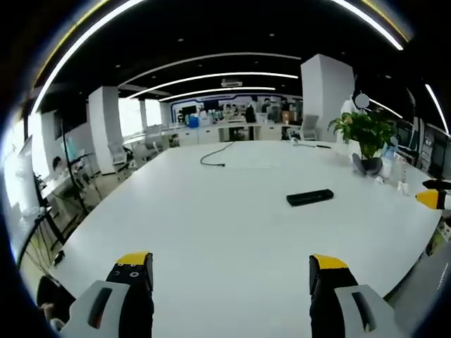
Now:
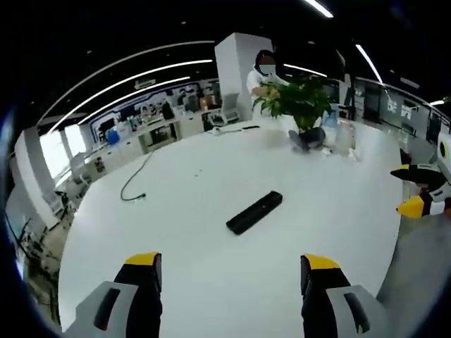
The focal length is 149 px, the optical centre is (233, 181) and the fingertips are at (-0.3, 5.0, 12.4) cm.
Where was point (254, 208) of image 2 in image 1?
[310, 194]
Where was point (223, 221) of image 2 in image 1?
[284, 195]
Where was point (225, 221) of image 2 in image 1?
[286, 194]
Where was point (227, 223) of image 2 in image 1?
[287, 196]
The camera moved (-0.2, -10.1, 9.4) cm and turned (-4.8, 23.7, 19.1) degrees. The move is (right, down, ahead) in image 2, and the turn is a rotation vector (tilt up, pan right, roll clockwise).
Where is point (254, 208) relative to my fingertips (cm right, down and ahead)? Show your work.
Match in image 1: (310, 194)
Lens distortion: small
Without the rotation = (310, 194) rotated by (4.8, -23.7, -19.1) degrees = (242, 167)
Shift in y = 167 − 208 = -41 px
Pixels from centre = 167 − 181 = -14 px
Depth = (focal length × move down − pixels from centre × move ahead) ÷ shift = (149 × (-10.1) − (-14) × 9.4) ÷ (-41) = (-1504.9 − (-131.6)) ÷ (-41) = -1373.3 ÷ (-41) = 33.5 cm
Right of the camera ≈ 4.7 cm
Down from the camera ≈ 6.3 cm
Offset = (right, down, depth) − fingertips = (4.7, 6.3, 33.5) − (-0.3, 5.0, 12.4) = (5.0, 1.3, 21.1) cm
Between the fingers? no
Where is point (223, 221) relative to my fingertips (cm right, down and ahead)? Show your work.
Match in image 1: (284, 195)
Lens distortion: small
Without the rotation = (284, 195) rotated by (4.8, -23.7, -19.1) degrees = (221, 176)
Shift in y = 176 − 221 = -45 px
Pixels from centre = 176 − 181 = -5 px
Depth = (focal length × move down − pixels from centre × move ahead) ÷ shift = (149 × (-10.1) − (-5) × 9.4) ÷ (-45) = (-1504.9 − (-47)) ÷ (-45) = -1457.9 ÷ (-45) = 32.4 cm
Right of the camera ≈ -2.2 cm
Down from the camera ≈ 9.0 cm
Offset = (right, down, depth) − fingertips = (-2.2, 9.0, 32.4) − (-0.3, 5.0, 12.4) = (-1.9, 4.0, 20.0) cm
Between the fingers? no
